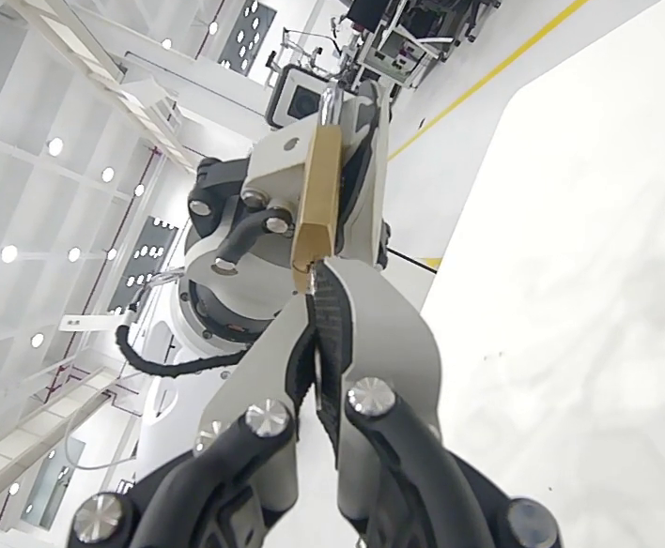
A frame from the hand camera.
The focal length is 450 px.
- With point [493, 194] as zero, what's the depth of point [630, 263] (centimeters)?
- About -25.5 centimetres.
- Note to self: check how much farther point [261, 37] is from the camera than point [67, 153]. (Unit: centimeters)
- About 140.8 centimetres.
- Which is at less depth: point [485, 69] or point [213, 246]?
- Point [213, 246].
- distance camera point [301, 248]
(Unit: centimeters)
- About 13.2 centimetres.
